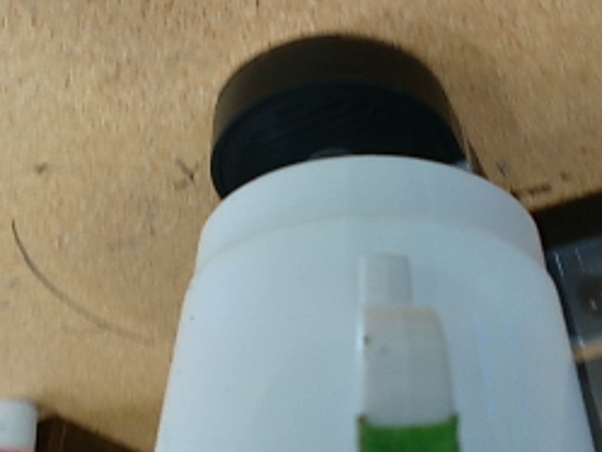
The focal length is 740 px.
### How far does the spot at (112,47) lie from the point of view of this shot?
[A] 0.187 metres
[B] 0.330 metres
[B]

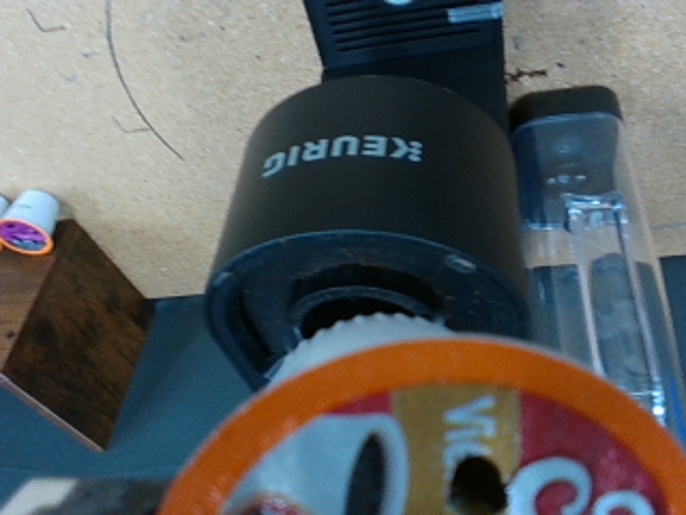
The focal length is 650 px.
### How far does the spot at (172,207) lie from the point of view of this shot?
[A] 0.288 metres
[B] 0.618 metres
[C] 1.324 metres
[B]

